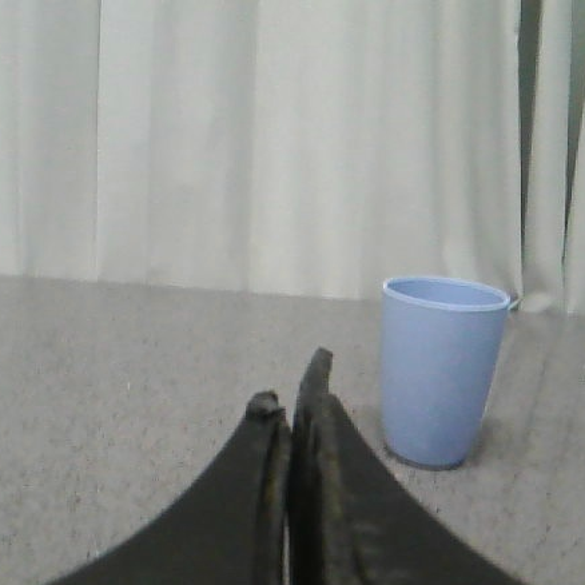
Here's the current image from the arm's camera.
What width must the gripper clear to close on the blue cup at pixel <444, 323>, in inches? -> 2.7 in
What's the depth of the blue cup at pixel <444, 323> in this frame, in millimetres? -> 378 mm
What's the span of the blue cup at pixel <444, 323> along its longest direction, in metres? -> 0.126 m
